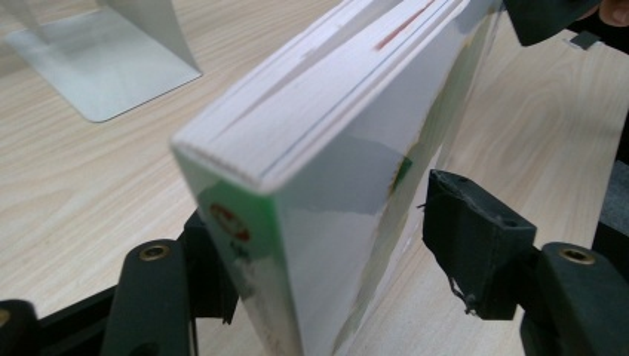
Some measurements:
Give me the depth of the spot at (79, 33). In centimeters, please. Digits only.
=> 26.1
Need depth of the spot at (485, 181) from the camera. In centimeters, please. Digits only.
=> 21.5
What distance separates the spot at (579, 196) from the camera (centimeters)? Digits only.
=> 21.7
Need depth of the spot at (109, 189) from the camera. In centimeters, please. Digits only.
=> 17.7
How far is the spot at (79, 33) from the spot at (85, 200) (centimeters)? Digits only.
=> 17.3
whats closer to the camera the spot at (159, 330) or the spot at (85, 200)
=> spot at (159, 330)
Estimate the distance from the camera to the spot at (39, 196). In centimeters, please. Digits only.
=> 16.9
